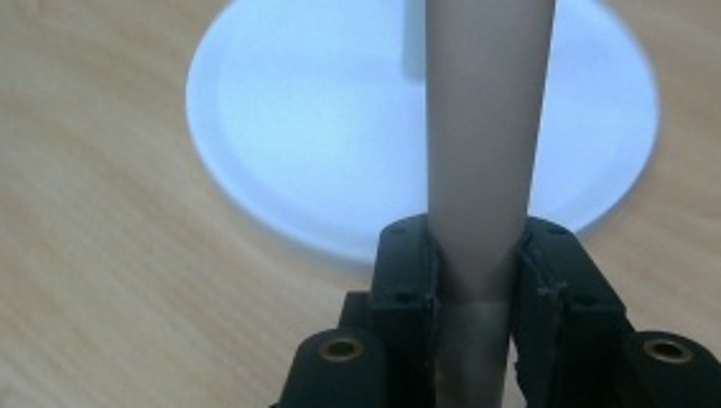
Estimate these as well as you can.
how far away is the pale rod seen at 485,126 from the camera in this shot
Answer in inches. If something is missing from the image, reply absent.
3

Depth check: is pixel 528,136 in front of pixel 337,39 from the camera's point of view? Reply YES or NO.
YES.

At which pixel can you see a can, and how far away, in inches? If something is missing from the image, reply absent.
absent

